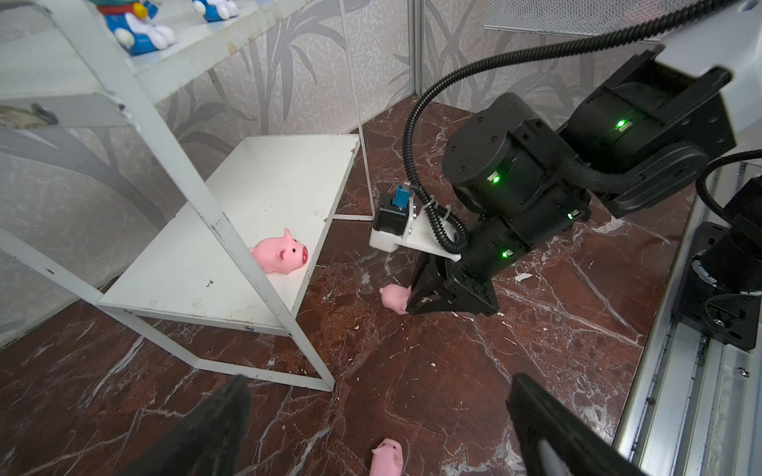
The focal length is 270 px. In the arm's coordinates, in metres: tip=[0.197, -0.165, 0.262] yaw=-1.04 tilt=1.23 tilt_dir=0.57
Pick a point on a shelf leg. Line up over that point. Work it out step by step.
Shelf leg: at (83, 32)
Spot straight below the gripper: (404, 469)
Error right in the image ≈ -0.080 m
Error up in the image ≈ 0.071 m
Image right, in the arm's axes = (cos(yaw), sin(yaw)) = (cos(-1.04), sin(-1.04)) = (0.506, -0.862)
Image up, in the arm's axes = (-sin(yaw), cos(yaw)) = (0.862, 0.506)
Move = error right × image right + error up × image up = -0.080 × (0.506, -0.862) + 0.071 × (0.862, 0.506) = (0.021, 0.105) m
Goal = tip + move = (0.197, -0.165) + (0.021, 0.105) = (0.218, -0.060) m
Length of the move = √(0.021² + 0.105²) = 0.107 m
Lined up before moving (within 0.02 m)? 0.107 ≥ 0.02, so no
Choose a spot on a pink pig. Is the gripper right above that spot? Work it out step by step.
Pink pig: at (279, 253)
Spot straight below the gripper: (404, 469)
Error right in the image ≈ -0.095 m
Error up in the image ≈ 0.125 m
Image right, in the arm's axes = (cos(yaw), sin(yaw)) = (cos(-1.04), sin(-1.04)) = (0.506, -0.862)
Image up, in the arm's axes = (-sin(yaw), cos(yaw)) = (0.862, 0.506)
Move = error right × image right + error up × image up = -0.095 × (0.506, -0.862) + 0.125 × (0.862, 0.506) = (0.060, 0.145) m
Goal = tip + move = (0.197, -0.165) + (0.060, 0.145) = (0.257, -0.020) m
Length of the move = √(0.060² + 0.145²) = 0.157 m
Lined up (within 0.02 m)? 0.157 ≥ 0.02, so no
